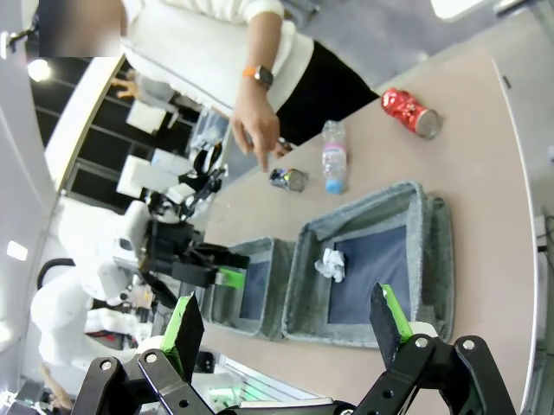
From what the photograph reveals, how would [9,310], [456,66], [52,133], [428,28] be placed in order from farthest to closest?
[52,133]
[9,310]
[428,28]
[456,66]

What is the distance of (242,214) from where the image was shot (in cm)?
104.5

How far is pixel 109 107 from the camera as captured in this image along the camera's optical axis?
5341 mm

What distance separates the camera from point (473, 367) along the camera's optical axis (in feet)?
0.247

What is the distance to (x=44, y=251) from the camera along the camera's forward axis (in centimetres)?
466.6

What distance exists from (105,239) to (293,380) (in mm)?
449

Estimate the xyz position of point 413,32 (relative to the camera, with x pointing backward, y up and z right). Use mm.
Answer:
(-1790, 1284, 968)

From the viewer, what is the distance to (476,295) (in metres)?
0.340

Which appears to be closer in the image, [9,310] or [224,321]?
[224,321]

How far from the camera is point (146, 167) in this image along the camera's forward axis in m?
4.438

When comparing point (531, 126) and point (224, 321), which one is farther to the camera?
point (531, 126)

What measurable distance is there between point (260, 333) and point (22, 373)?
6.026 meters

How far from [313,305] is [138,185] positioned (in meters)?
4.396

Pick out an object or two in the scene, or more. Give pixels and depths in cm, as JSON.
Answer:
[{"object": "dark can", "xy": [287, 179], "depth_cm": 75.4}, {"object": "red can", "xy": [411, 113], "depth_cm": 47.5}]

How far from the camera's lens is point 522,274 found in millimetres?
290

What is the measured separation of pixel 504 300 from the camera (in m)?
0.303

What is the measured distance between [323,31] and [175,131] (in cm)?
391.4

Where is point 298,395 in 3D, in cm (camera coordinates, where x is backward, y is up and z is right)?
(-74.3, -47.4, 6.3)
